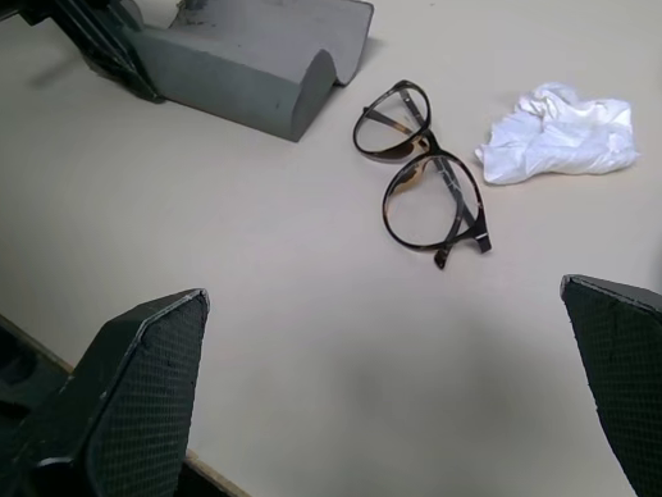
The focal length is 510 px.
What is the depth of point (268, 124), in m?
0.289
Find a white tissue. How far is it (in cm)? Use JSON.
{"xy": [556, 132], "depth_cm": 27.4}
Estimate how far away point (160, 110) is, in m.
0.306
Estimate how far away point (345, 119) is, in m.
0.304
